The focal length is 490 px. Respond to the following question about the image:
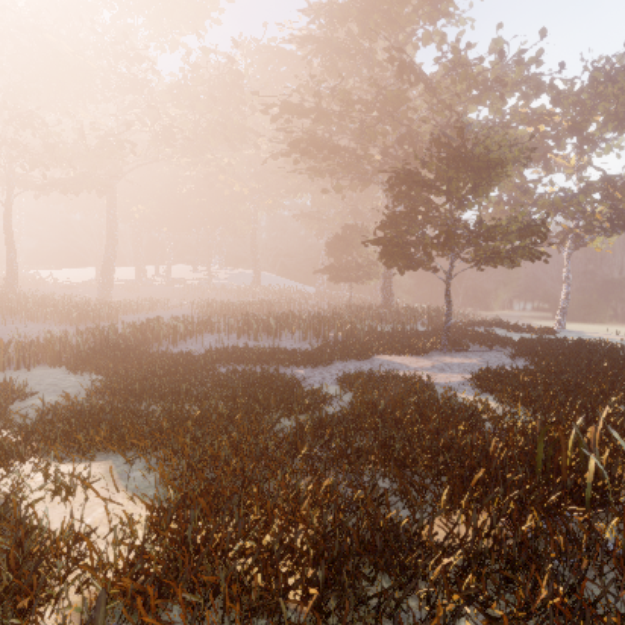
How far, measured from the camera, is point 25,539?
5.52 meters

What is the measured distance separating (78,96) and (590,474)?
42.8 metres

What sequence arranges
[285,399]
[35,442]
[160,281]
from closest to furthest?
1. [35,442]
2. [285,399]
3. [160,281]

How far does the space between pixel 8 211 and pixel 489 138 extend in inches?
1400

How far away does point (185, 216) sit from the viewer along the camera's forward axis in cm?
6728

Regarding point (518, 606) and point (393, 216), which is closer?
point (518, 606)

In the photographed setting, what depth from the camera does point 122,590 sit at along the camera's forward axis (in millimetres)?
4650

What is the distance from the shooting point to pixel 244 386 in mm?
12657

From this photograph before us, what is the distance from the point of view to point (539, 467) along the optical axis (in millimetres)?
7029

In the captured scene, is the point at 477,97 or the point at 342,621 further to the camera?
the point at 477,97

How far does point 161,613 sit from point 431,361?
14.5m

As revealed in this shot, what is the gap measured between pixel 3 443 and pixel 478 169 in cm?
1702

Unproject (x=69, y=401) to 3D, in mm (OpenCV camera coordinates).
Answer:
(-5316, 1908, 10627)

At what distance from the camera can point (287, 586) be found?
177 inches

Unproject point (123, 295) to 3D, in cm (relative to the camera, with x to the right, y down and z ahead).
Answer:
(-2210, -218, 5646)

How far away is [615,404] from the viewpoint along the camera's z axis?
411 inches

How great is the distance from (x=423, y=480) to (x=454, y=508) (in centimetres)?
68

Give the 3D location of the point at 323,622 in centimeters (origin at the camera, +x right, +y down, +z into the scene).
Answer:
(9, 263, 426)

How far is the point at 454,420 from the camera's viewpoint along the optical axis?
9215mm

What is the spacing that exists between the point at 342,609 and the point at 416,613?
670 millimetres

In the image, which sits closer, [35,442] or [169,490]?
[169,490]

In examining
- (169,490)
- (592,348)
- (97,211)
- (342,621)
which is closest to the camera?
(342,621)

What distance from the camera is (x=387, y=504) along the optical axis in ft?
19.6
